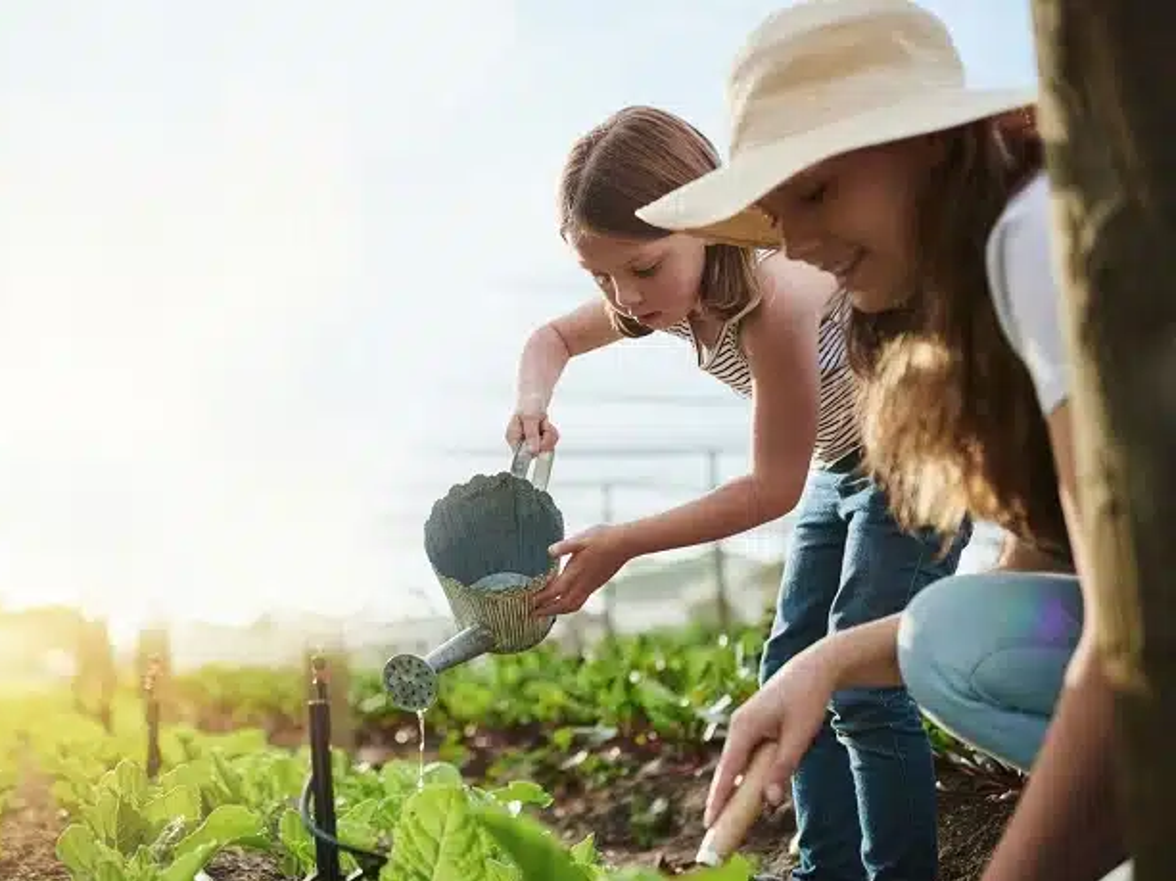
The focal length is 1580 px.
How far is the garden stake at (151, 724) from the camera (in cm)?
395.0
